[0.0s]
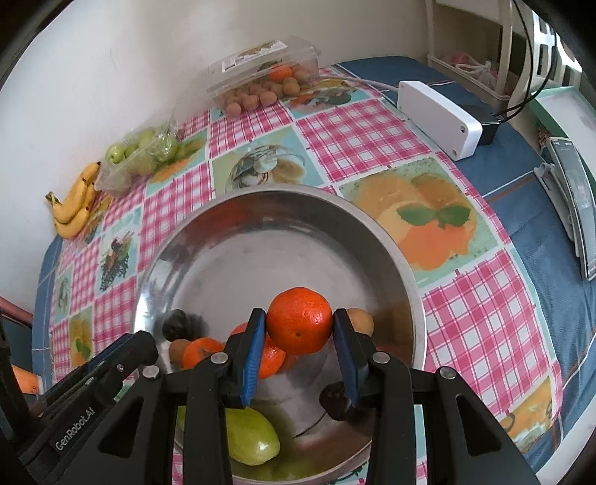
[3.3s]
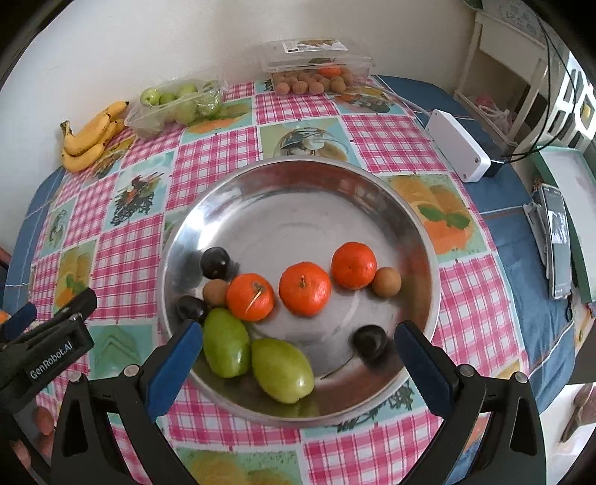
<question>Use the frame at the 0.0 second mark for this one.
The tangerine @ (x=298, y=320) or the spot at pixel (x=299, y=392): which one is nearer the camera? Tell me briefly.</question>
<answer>The tangerine @ (x=298, y=320), I think.</answer>
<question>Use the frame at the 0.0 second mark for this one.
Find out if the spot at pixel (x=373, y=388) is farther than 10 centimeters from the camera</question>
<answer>No.</answer>
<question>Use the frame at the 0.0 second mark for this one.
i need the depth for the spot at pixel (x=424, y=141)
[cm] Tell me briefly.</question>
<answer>Maybe 20 centimeters.</answer>
